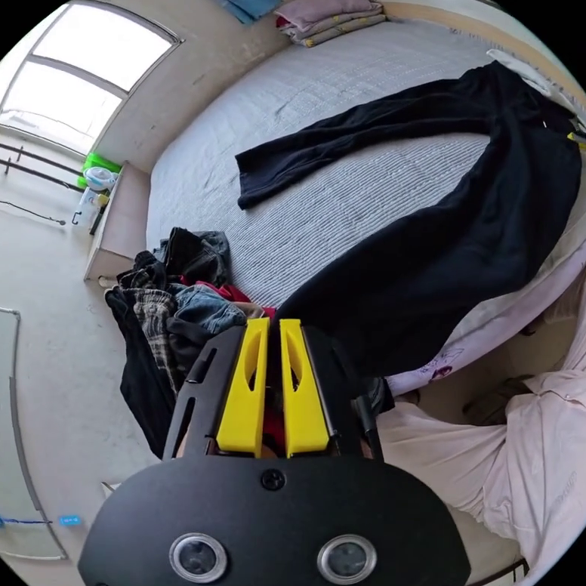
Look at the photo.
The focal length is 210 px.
Estimate the distance between the camera and the surface at (332, 193). Reply in plain English.
From the viewpoint of this photo, the surface at (332, 193) is 0.534 m away.
Straight-line distance, the surface at (113, 394) to the surface at (106, 200)? Reply in plain English.
The real-world distance between the surface at (113, 394) and the surface at (106, 200) is approximately 1.424 m.
What depth would a depth sensor at the camera report for the surface at (439, 475)? Reply in plain English.
In this image, the depth of the surface at (439, 475) is roughly 0.249 m.
Please tell me the depth of the surface at (305, 131) as seen from the camera. Reply in plain English.
The surface at (305, 131) has a depth from the camera of 0.592 m.
Find the depth of the surface at (449, 185). Reply in plain English.
In this image, the depth of the surface at (449, 185) is roughly 0.381 m.
Can you tell how far the surface at (113, 394) is from the camera? Reply in plain English.
The surface at (113, 394) appears at a camera distance of 0.886 m.
